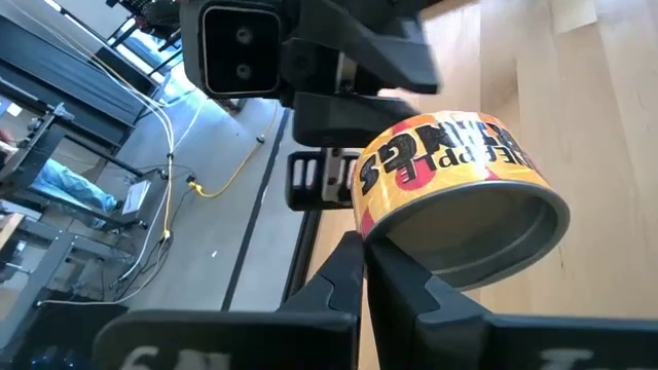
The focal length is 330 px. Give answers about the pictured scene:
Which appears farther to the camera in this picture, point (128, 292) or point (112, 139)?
point (112, 139)

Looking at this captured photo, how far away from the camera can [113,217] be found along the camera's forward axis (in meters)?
3.100

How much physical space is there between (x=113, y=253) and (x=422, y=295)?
324.2cm

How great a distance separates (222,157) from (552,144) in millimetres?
2605

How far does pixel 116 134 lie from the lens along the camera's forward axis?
3753 millimetres

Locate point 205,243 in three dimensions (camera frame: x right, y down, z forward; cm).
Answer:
(-86.0, 37.1, 225.7)

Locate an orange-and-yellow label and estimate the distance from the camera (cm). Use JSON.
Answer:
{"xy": [442, 154], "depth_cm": 10.0}

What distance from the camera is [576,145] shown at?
36.1 cm

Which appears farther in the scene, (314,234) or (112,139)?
(112,139)

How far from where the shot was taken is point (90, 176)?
139.98 inches

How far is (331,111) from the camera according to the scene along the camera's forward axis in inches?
7.15

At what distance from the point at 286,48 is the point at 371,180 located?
11.3 cm

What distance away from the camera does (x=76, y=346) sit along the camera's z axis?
2.147 metres

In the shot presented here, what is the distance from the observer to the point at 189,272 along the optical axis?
219.0cm

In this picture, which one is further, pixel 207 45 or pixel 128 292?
pixel 128 292

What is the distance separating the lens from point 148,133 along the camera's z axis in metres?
3.914

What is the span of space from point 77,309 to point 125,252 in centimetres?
74.0

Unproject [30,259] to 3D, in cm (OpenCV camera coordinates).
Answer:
(-213.2, 50.3, 232.9)
